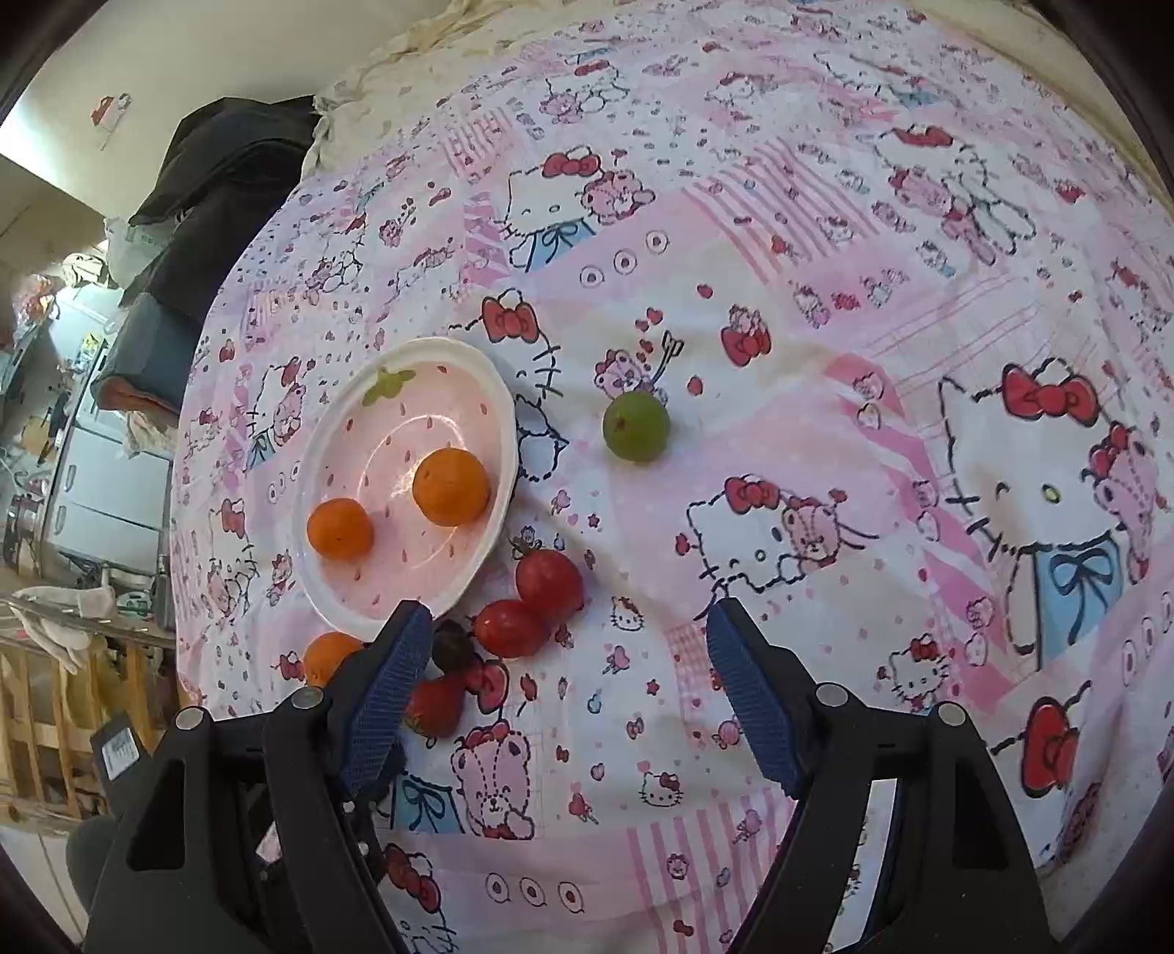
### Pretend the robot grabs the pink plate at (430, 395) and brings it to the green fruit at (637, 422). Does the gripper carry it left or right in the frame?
Right

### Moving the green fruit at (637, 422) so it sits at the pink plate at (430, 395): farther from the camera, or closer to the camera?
Farther

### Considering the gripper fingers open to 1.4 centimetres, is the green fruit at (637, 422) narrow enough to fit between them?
No

